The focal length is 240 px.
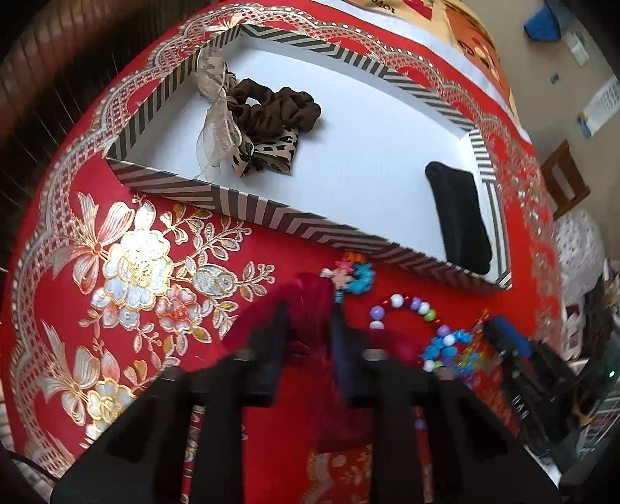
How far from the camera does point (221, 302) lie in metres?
0.133

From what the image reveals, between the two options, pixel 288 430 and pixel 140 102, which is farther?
pixel 140 102

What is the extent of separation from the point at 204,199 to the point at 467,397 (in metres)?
0.152

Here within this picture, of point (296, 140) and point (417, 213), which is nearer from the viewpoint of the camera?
point (296, 140)

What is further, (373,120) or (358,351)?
(373,120)

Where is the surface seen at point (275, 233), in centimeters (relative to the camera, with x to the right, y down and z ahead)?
(-2.0, -1.3, 15.2)

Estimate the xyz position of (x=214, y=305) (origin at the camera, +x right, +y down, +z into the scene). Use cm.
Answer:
(-5.4, 3.0, 13.1)

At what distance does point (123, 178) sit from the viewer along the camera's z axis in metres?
0.115

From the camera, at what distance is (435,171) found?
192mm

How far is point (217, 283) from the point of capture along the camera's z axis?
0.135 m

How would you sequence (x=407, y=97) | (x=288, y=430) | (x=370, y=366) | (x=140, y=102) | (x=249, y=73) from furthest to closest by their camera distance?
(x=407, y=97) > (x=249, y=73) > (x=140, y=102) > (x=288, y=430) > (x=370, y=366)

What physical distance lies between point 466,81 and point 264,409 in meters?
0.541

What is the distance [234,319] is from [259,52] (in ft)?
0.932

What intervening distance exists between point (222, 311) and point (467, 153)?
329mm

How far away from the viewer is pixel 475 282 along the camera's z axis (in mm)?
158

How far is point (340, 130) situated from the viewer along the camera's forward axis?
192 mm

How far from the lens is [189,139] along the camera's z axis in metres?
0.151

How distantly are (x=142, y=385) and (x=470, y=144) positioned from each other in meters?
0.416

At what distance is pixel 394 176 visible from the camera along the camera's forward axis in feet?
0.636

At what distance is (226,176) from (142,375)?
142mm

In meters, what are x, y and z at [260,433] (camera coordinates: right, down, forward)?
(-0.029, 0.111, 0.116)

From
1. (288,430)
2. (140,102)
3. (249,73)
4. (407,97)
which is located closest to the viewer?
(288,430)

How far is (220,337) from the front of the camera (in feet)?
0.416
